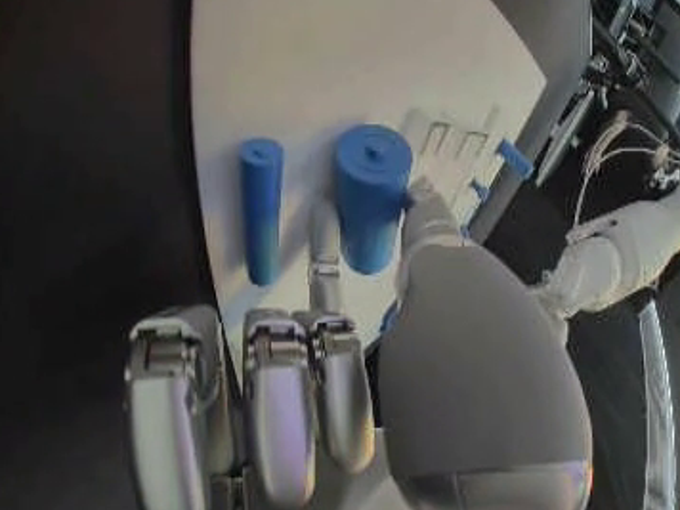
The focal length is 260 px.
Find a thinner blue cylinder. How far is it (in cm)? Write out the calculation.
Pixel: (260, 209)
Edges: (261, 138), (261, 285)
Size in the image = 285 - 138 = 147 px
Real size ≈ 4.9 cm
Distance = focal length × real size / size in the image = 260 × 4.9 / 147 = 8.7 cm
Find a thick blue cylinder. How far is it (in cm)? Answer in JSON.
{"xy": [371, 188], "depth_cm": 10.2}
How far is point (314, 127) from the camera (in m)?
0.10
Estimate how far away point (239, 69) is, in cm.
6.2
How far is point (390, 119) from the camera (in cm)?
12.1
